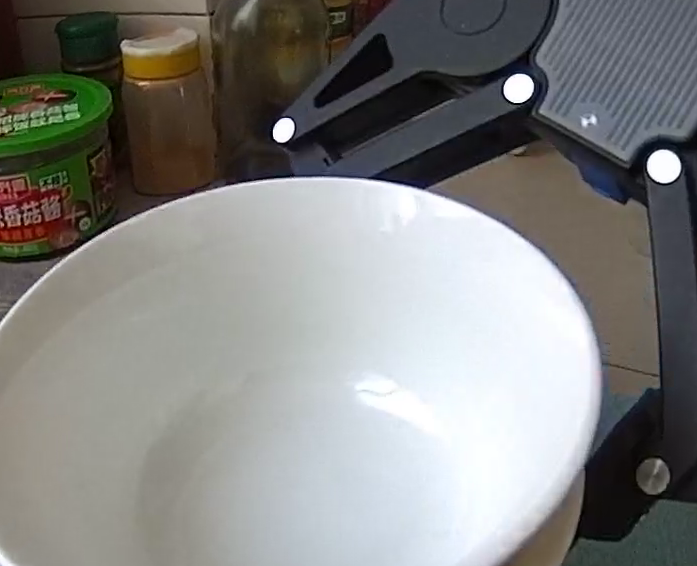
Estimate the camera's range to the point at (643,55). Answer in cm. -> Approx. 15.0 cm.
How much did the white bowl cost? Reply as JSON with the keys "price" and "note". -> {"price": null, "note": "The photo doesn't show what the bowl cost, so I can't tell."}
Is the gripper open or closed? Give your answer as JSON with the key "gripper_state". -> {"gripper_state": "open"}
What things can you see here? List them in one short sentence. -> I can see a big white bowl, a green-lidded tub with a label, a jar with a yellow and white cap, other bottles and jars, and parts of a dark gripper.
